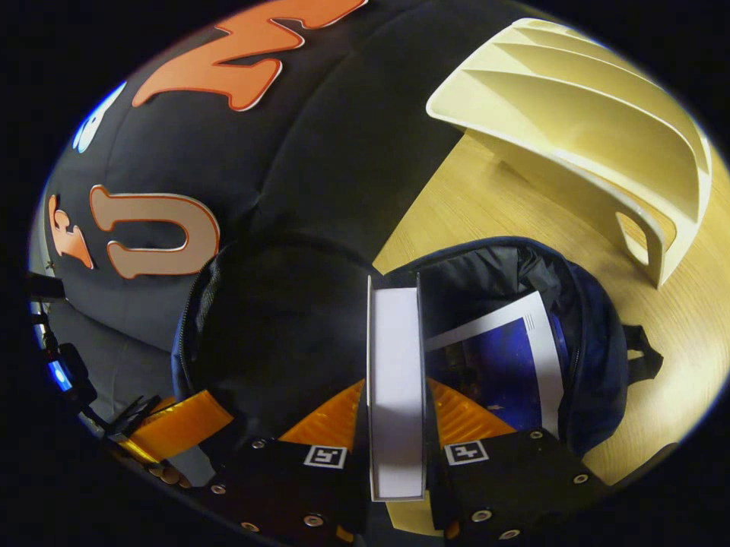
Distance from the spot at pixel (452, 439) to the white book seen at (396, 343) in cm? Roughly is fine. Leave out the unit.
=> 7
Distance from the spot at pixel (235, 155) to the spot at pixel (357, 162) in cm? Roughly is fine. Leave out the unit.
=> 20
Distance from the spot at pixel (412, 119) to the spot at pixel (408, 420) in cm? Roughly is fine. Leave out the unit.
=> 47
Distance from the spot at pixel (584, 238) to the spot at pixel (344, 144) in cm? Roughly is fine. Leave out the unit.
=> 37
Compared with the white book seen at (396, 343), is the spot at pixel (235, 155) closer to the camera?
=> no
